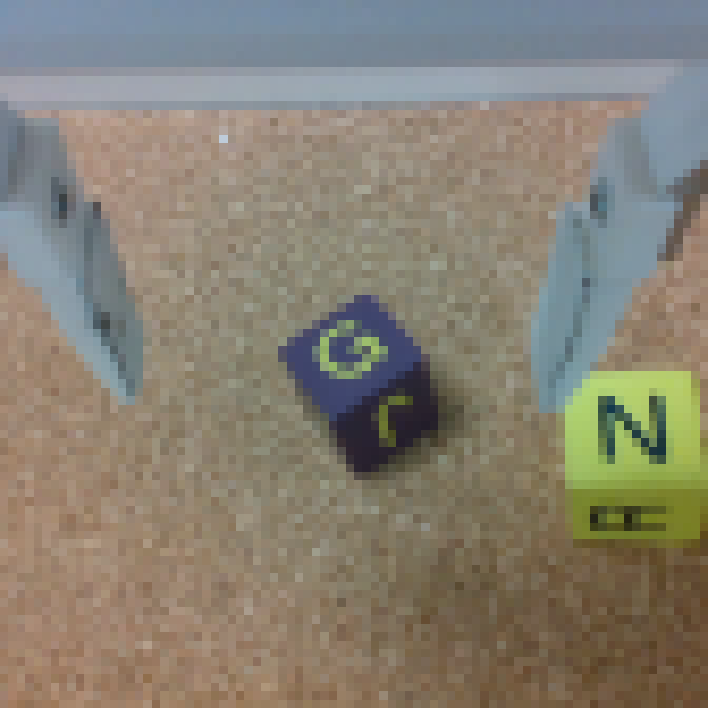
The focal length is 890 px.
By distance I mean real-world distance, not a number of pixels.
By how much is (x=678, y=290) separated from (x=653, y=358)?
27 millimetres

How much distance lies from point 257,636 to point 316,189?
0.175m

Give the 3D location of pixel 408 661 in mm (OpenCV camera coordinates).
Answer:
(12, 82, 238)

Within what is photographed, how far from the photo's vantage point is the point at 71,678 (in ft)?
0.845

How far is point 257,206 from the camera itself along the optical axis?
1.152ft

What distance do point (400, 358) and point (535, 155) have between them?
11.9 cm

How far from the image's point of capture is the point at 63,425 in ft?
1.019

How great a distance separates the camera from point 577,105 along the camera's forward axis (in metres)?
0.340

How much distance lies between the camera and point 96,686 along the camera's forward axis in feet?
0.834

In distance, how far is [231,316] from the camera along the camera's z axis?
0.322 m

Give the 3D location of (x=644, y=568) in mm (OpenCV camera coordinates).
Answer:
(75, 57, 237)

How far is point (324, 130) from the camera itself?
1.199ft

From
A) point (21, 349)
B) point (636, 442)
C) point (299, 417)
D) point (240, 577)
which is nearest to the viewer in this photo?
point (636, 442)

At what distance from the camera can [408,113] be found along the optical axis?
1.180ft

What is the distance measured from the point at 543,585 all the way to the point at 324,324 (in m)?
0.098

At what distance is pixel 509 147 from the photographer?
0.336m

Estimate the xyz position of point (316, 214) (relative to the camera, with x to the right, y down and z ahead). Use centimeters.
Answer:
(-1.8, -5.4, 34.2)

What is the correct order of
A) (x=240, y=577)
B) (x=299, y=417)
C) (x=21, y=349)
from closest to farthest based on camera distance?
(x=240, y=577) < (x=299, y=417) < (x=21, y=349)

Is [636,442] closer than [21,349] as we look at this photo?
Yes

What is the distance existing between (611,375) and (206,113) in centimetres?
23.0

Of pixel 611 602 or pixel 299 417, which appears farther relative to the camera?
pixel 299 417

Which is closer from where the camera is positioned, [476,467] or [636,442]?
[636,442]

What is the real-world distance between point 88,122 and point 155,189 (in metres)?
0.062
